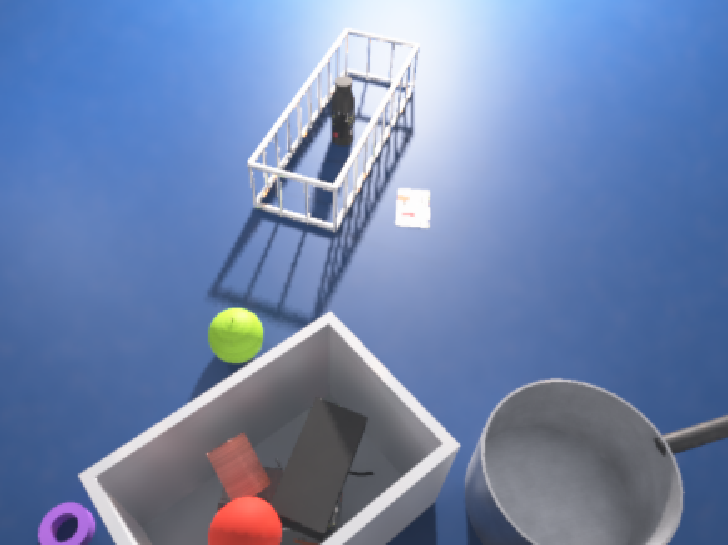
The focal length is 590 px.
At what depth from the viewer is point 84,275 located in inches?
34.73

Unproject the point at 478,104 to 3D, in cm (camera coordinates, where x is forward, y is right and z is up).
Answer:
(118.6, 22.2, 32.6)

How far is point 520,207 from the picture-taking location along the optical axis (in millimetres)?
1010

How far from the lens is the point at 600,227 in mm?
988

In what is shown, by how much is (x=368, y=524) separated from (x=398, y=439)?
0.471 ft

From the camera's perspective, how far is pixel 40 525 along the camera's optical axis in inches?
24.88

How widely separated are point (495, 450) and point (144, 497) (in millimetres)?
419

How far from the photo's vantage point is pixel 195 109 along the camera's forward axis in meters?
1.150

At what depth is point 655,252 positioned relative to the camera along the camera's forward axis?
95.8 centimetres

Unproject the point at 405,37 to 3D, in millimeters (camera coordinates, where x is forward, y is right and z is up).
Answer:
(1331, 89, 513)

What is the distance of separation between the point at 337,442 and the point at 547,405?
27.8cm

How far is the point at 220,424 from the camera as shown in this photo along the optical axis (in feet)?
2.044

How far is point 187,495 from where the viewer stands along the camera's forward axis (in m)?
0.678

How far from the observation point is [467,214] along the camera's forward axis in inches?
39.21

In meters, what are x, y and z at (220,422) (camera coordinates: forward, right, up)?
(0.621, -0.155, -0.163)
